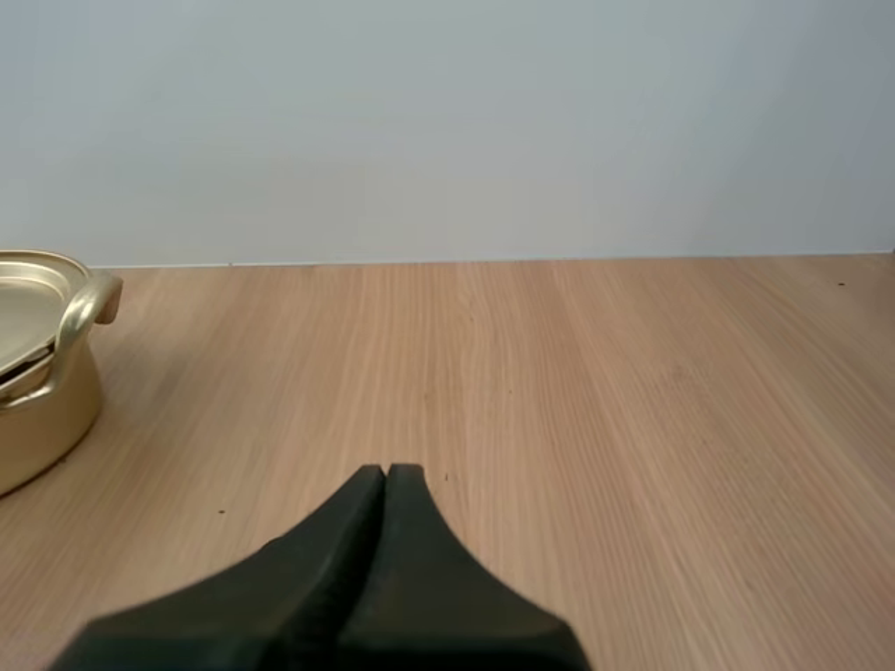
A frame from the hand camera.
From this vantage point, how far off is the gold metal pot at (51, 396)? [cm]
26.1

